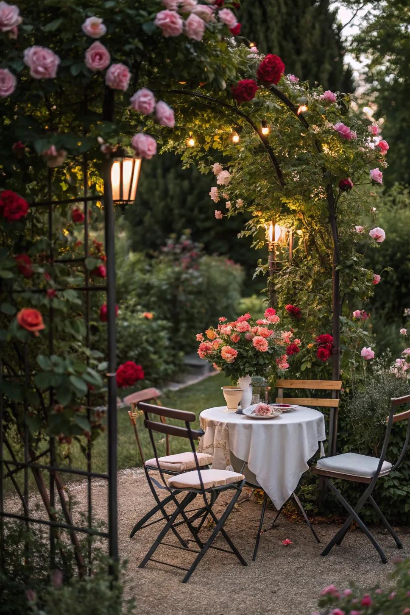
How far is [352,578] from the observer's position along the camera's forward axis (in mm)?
3888

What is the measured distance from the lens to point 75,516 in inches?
187

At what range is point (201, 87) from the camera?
3.48m

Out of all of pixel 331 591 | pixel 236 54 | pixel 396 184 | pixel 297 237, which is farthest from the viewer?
pixel 396 184

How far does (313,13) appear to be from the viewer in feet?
45.5

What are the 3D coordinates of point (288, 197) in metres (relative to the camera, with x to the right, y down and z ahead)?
(0.63, -0.83, 5.02)

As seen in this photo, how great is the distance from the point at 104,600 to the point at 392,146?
41.5 feet

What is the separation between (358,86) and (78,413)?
45.5ft

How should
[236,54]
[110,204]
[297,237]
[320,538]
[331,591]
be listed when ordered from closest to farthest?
[331,591] < [110,204] < [236,54] < [320,538] < [297,237]

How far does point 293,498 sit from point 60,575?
2511 mm

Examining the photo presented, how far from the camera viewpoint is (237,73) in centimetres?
373

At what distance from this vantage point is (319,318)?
5387 millimetres

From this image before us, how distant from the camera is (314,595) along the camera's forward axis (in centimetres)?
368

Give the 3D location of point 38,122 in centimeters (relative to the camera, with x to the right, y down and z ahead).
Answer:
(-78, -86, 308)

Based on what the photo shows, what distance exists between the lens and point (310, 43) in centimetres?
1382

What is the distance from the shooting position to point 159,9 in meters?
2.91

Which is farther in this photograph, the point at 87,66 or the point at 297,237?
the point at 297,237

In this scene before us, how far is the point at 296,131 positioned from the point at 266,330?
1.45 m

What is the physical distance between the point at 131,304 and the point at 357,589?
7.97 m

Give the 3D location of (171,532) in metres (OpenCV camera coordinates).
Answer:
(-0.24, 1.61, 4.73)

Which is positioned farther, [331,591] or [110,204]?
[110,204]

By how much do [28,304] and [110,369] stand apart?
20.2 inches

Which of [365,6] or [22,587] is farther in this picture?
[365,6]
